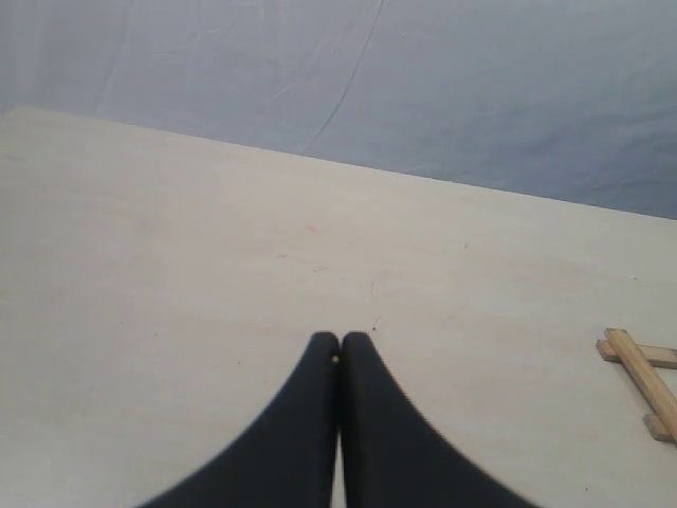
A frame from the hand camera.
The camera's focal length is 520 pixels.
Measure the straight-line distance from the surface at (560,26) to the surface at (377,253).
44.7 cm.
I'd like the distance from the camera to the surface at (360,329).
41.2 cm.
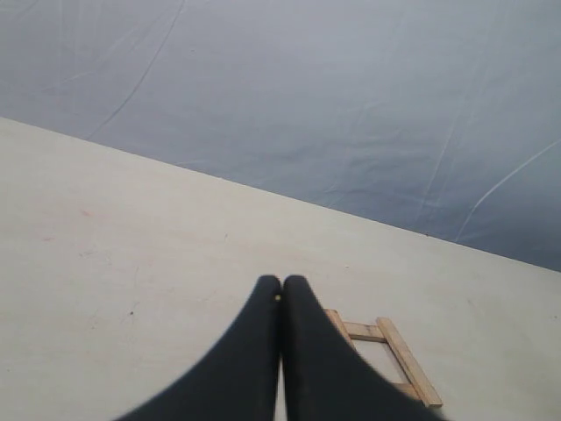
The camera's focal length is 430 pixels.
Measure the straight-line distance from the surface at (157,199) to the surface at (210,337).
23.4 cm.
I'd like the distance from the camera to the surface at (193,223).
55.1 cm.
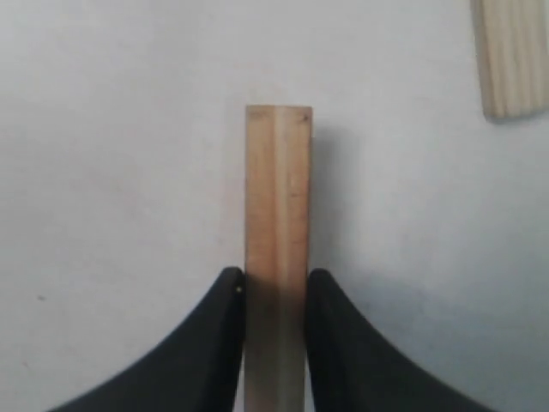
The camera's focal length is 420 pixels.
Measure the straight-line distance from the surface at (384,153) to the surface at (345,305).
6.5 cm.
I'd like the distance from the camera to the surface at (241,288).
10.6 cm.
